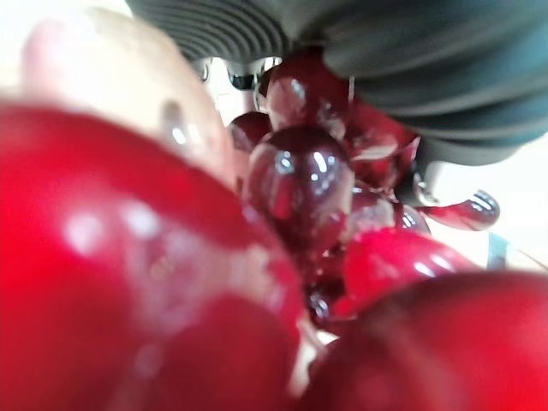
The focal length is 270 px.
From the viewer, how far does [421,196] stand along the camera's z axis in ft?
0.296

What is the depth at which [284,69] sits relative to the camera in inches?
2.91

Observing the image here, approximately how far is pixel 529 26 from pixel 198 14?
6.8cm

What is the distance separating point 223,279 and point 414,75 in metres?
0.057

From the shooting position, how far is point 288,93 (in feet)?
0.244

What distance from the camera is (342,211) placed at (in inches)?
2.91

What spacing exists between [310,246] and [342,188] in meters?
0.018

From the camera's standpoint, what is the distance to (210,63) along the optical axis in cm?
9.6

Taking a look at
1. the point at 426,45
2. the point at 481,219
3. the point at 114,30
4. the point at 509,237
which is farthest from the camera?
the point at 509,237

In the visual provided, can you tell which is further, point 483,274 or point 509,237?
point 509,237

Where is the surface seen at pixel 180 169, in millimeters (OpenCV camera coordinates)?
(-24, -13, 66)

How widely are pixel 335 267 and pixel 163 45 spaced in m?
0.080

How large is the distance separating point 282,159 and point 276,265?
0.091 ft

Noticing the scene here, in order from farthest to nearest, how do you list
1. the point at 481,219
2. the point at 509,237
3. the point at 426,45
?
the point at 509,237
the point at 481,219
the point at 426,45

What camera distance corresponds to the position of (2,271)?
45mm

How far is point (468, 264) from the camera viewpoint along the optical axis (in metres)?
0.072

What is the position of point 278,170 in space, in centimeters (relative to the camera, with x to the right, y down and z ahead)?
(0.0, -1.3, 7.0)

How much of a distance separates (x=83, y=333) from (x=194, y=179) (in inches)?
1.51

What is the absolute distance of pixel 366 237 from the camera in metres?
0.080

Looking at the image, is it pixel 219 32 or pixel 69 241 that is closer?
pixel 69 241

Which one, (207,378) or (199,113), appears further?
(199,113)

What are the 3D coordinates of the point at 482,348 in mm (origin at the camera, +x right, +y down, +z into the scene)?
(38, 24, 50)

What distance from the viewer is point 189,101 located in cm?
7.6
